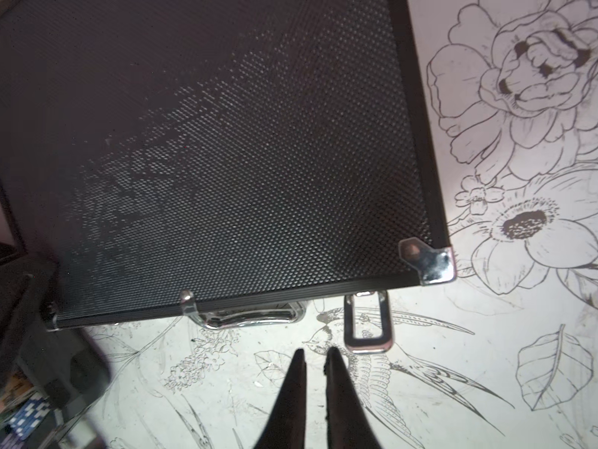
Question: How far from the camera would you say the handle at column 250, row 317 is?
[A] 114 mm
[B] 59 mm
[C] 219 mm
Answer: C

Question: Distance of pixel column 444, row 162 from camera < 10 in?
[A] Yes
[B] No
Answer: A

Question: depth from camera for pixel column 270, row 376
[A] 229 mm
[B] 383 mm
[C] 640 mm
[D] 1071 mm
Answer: A

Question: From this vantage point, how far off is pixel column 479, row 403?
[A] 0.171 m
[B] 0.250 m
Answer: A

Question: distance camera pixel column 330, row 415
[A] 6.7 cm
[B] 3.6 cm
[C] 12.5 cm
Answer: A

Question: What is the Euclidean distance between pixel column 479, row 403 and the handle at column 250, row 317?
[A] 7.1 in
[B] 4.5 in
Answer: A

